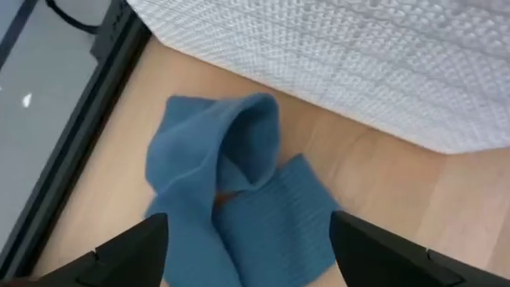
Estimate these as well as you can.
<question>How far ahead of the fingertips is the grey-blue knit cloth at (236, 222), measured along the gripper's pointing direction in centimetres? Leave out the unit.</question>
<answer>9.4</answer>
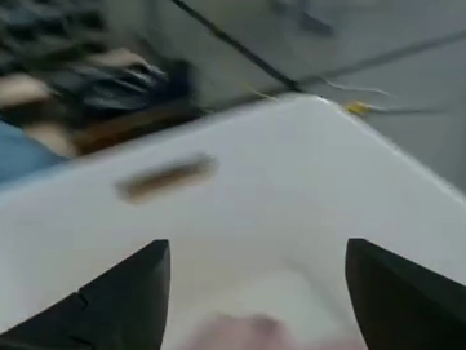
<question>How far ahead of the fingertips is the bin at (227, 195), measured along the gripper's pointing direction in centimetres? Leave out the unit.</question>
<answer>26.4</answer>
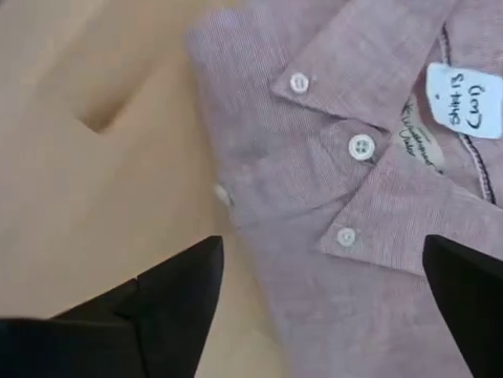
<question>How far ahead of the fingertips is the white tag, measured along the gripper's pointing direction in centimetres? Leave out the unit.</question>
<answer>8.9</answer>
